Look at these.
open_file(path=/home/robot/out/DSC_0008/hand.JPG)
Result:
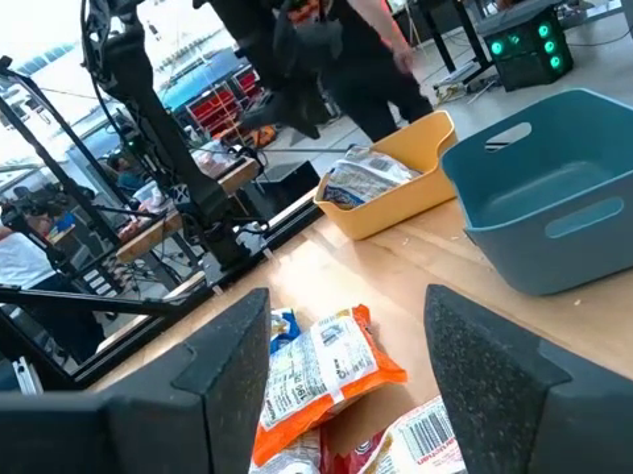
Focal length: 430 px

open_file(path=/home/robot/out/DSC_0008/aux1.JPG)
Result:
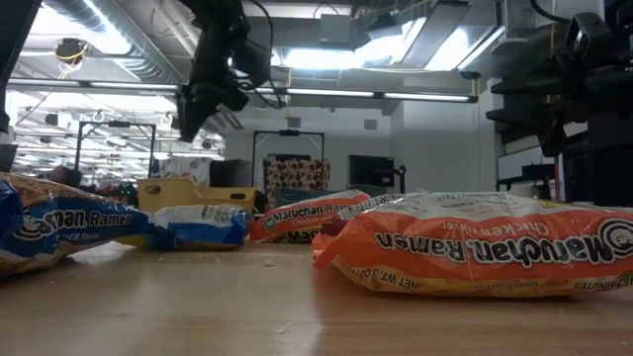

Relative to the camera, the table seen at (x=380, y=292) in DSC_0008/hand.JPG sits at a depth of 46 centimetres.
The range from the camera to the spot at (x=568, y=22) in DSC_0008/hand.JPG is 349 centimetres.
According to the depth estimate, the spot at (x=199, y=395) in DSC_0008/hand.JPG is 6 centimetres from the camera.
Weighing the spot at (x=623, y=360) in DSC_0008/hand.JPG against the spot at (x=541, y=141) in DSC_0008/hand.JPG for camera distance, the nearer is the spot at (x=623, y=360) in DSC_0008/hand.JPG.
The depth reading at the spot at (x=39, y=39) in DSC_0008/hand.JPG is 388 centimetres.
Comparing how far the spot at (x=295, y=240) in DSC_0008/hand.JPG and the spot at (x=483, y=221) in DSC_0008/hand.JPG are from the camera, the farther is the spot at (x=295, y=240) in DSC_0008/hand.JPG.
